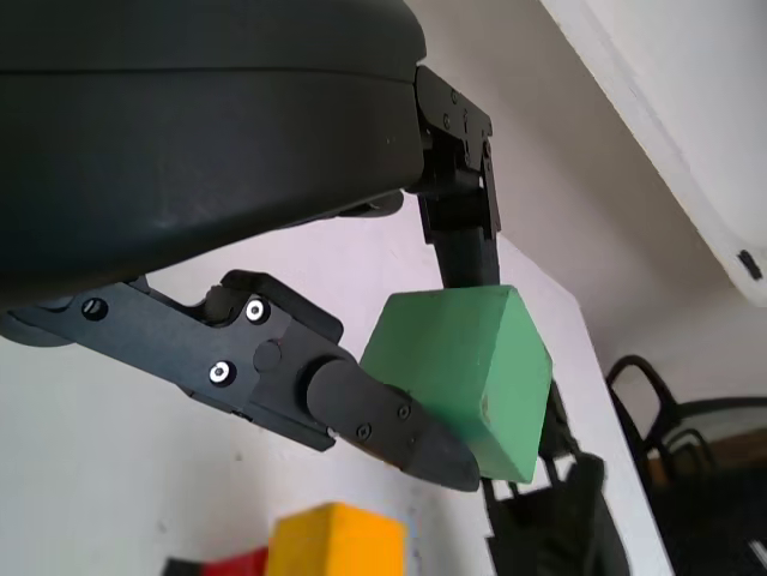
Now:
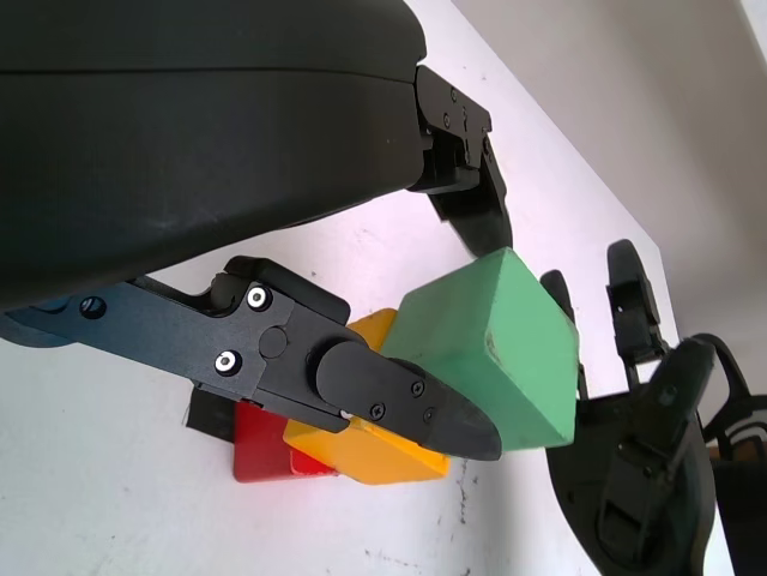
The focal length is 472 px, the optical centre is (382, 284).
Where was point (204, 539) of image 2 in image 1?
out of view
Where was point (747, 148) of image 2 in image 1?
[633, 196]
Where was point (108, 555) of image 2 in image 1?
out of view
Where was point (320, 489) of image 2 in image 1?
out of view
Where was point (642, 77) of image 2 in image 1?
[535, 150]
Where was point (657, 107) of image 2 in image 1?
[553, 172]
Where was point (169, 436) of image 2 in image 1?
out of view
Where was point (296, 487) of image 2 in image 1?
out of view
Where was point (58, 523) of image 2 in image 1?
out of view
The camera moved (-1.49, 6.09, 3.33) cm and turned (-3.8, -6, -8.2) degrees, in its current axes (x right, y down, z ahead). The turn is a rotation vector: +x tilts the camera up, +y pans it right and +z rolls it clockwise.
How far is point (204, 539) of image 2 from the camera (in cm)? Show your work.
Match in image 1: out of view, so can't triangulate
Estimated depth ≈ 19.3 cm
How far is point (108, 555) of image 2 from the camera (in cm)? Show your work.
Match in image 1: out of view, so can't triangulate
Estimated depth ≈ 17.0 cm
